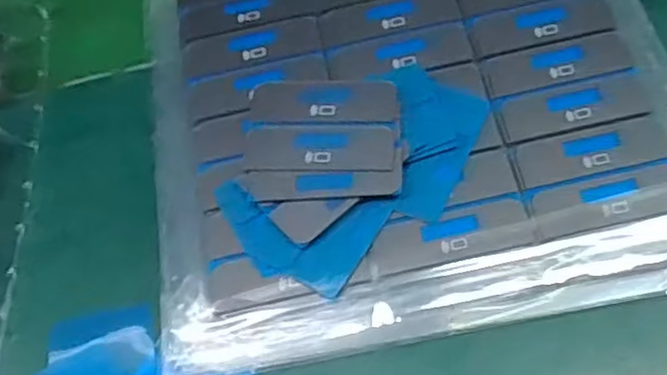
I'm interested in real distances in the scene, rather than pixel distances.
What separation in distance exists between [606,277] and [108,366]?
0.234 m

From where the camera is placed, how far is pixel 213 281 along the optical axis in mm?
300

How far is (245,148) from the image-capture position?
0.322 m

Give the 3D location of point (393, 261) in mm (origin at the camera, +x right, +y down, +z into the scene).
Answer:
(28, 34, 292)

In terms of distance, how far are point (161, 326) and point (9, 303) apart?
85 mm

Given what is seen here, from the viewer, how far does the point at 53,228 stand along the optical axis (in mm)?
345

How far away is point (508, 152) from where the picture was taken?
0.308 metres

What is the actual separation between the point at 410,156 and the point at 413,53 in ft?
0.219

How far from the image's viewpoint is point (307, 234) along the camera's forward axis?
0.972 ft

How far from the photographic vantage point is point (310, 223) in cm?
29.7

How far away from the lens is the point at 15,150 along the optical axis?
367 mm

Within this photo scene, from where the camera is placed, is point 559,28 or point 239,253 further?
point 559,28

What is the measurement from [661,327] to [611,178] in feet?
0.234

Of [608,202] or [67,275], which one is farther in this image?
[67,275]

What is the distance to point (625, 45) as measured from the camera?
0.327 meters

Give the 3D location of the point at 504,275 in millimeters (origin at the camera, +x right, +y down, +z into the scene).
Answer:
(78, 40, 288)

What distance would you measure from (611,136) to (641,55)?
0.053 m

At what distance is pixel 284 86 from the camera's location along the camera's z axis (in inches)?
13.39

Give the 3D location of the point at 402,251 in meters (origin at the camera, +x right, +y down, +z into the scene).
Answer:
(0.032, 0.029, 0.293)

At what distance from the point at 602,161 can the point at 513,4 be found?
104mm
